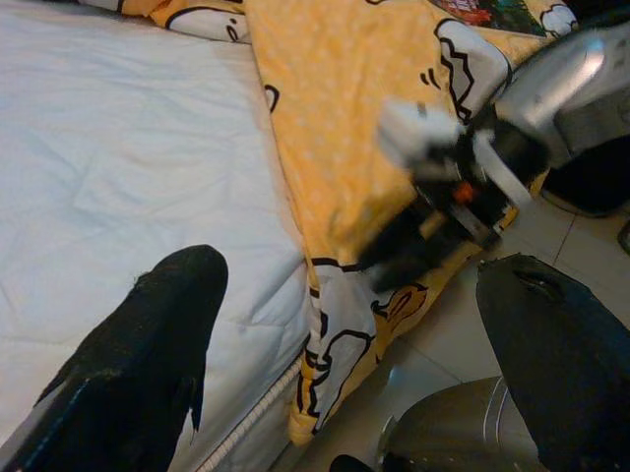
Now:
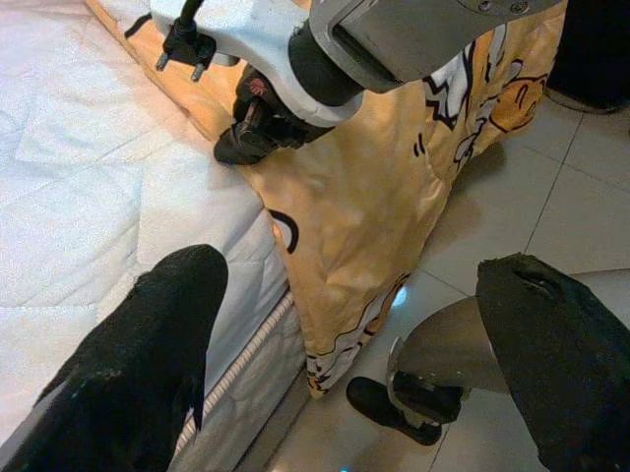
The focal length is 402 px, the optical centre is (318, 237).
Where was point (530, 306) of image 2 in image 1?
on the gripper
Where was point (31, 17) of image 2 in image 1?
[103, 84]
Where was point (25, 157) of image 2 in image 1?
[81, 205]
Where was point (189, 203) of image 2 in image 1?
hidden
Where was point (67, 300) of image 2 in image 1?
hidden
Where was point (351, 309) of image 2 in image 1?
[353, 382]
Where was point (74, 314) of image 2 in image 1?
hidden
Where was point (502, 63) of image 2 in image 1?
hidden
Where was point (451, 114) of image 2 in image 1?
hidden
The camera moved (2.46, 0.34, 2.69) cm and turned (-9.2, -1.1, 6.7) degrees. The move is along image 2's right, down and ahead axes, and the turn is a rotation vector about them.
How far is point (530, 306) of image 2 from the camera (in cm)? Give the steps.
Match in image 1: it moves with the camera, so can't triangulate
Depth by eye ≈ 8.1 cm
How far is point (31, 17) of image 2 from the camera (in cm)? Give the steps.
Match in image 1: (103, 84)
Lens distortion: small
Corrected for the turn = (103, 84) rotated by (9.2, 1.1, -6.7) degrees = (76, 35)
Parallax in x = 76 − 31 = 45 px
Pixels from centre = 76 − 318 = -242 px
Depth = (focal length × move right − pixels from centre × move ahead) ÷ parallax = (402 × 2.46 − (-242) × 2.69) ÷ 45 = (988.92 − (-650.98)) ÷ 45 = 1639.9 ÷ 45 = 36.4 cm
